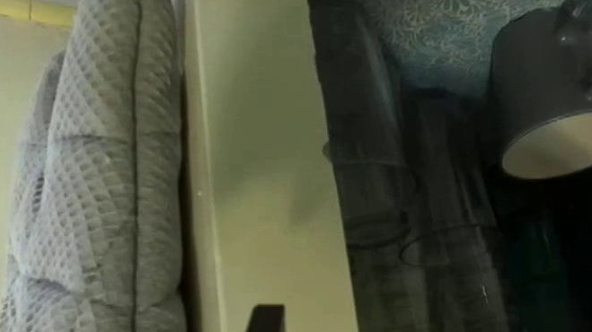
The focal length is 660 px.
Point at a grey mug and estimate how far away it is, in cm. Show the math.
Location: (554, 87)
Edges: (541, 8), (574, 173)
Span in pixels = sqrt((574 - 541)^2 + (173 - 8)^2) = 168 px
Actual span: about 12.7 cm
Depth = focal length * actual span / span in pixels = 660 * 12.7 / 168 = 49.9 cm
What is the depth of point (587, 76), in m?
0.465
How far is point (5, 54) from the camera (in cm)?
52.8
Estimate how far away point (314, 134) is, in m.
0.230
